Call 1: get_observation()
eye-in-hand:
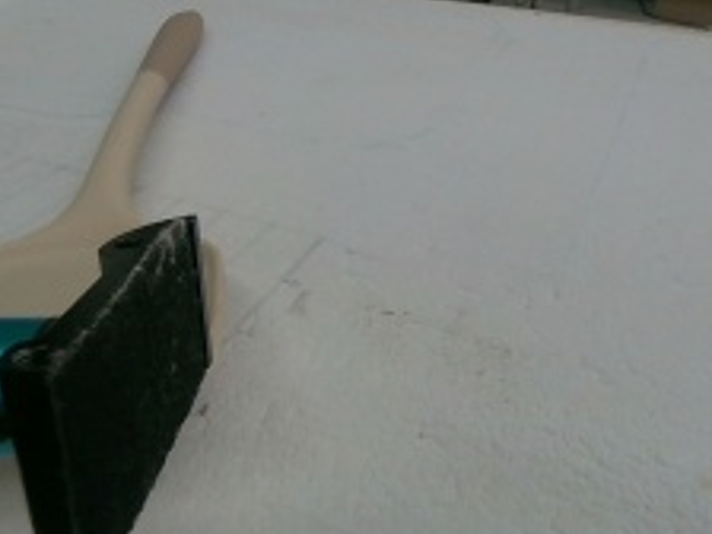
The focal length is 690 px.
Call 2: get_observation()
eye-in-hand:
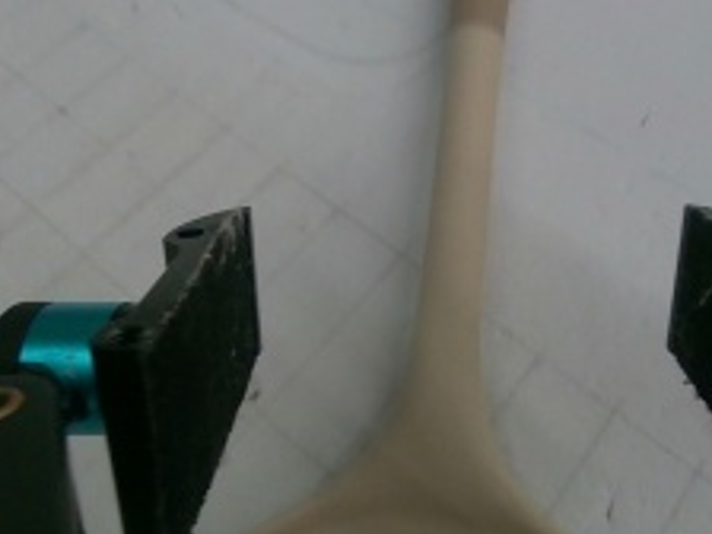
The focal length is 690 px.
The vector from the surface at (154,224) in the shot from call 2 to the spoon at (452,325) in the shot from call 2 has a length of eight centimetres.
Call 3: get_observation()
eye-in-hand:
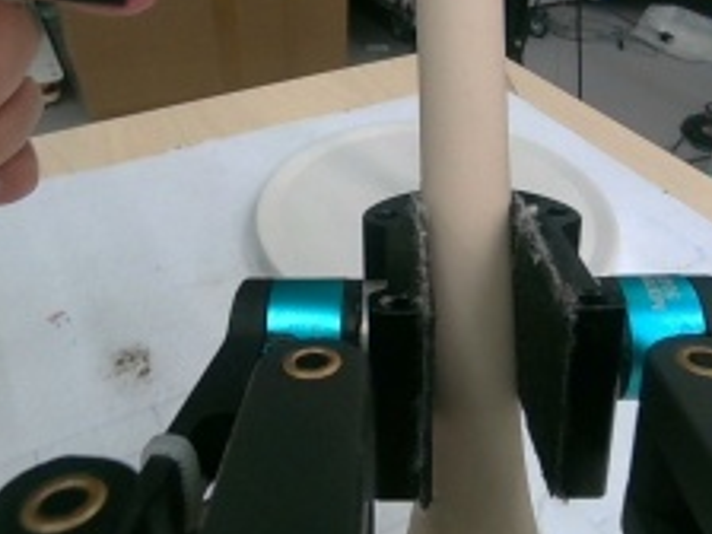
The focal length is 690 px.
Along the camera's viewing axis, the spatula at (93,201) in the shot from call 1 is twenty-three centimetres out.
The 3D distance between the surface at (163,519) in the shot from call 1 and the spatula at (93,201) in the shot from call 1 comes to twelve centimetres.
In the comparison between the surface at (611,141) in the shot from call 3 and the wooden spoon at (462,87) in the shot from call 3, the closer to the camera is the wooden spoon at (462,87) in the shot from call 3.
